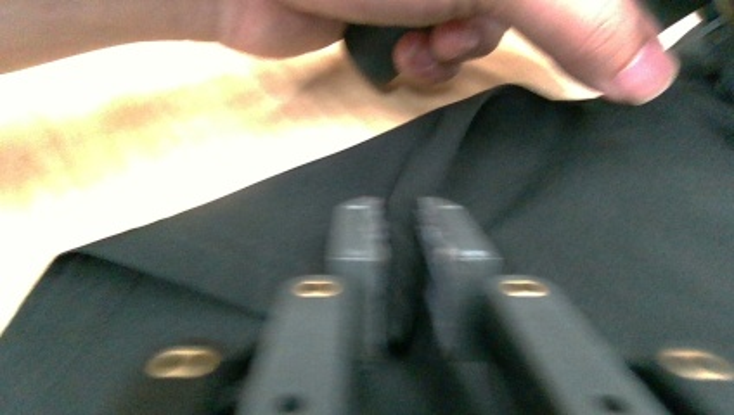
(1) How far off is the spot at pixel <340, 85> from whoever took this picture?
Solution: approximately 16 centimetres
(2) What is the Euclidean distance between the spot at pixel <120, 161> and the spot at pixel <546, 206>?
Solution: approximately 16 centimetres
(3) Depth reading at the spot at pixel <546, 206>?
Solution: approximately 13 centimetres
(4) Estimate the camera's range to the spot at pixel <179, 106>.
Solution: approximately 16 centimetres
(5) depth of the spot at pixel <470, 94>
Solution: approximately 16 centimetres
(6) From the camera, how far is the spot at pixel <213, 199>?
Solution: approximately 12 centimetres
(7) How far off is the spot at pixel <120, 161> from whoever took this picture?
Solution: approximately 14 centimetres
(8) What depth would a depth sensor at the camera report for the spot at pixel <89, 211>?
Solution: approximately 13 centimetres
